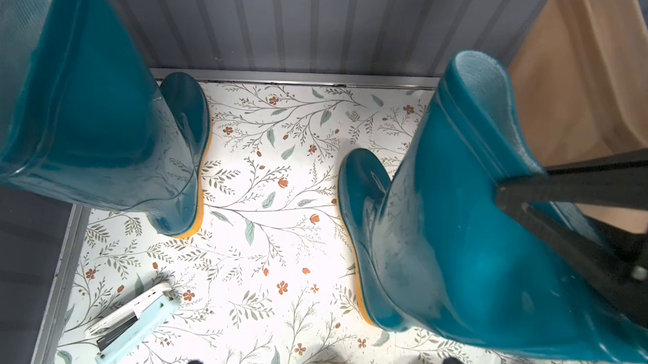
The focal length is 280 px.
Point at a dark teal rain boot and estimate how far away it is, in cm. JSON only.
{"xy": [59, 120], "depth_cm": 16.8}
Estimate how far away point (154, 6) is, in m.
0.411
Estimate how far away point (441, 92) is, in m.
0.167
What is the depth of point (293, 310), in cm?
38.1
